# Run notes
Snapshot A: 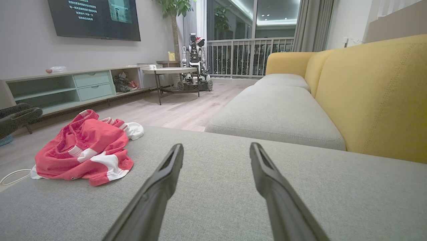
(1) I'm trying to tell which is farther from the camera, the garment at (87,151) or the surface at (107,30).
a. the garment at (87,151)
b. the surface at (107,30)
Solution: b.
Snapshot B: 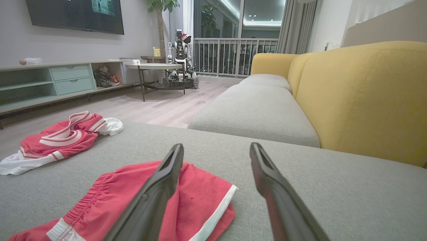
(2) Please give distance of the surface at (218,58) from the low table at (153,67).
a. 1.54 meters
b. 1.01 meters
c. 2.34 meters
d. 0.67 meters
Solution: c.
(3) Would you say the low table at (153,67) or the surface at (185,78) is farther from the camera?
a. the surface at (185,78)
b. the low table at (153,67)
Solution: a.
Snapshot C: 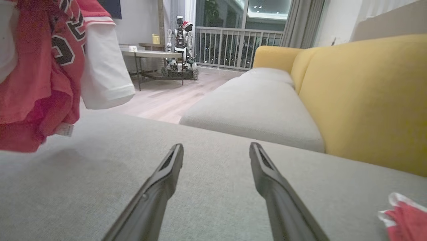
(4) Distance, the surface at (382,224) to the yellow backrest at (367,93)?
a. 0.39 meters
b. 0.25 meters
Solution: a.
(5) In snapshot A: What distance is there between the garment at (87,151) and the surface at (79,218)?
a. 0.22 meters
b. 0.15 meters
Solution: b.
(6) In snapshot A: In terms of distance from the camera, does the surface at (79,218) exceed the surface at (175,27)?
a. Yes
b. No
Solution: b.
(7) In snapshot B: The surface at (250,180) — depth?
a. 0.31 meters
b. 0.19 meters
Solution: a.
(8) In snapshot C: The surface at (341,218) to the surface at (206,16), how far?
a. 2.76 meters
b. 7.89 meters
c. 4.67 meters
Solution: c.
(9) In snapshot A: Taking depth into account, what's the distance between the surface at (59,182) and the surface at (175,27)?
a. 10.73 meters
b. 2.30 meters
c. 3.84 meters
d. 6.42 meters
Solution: c.
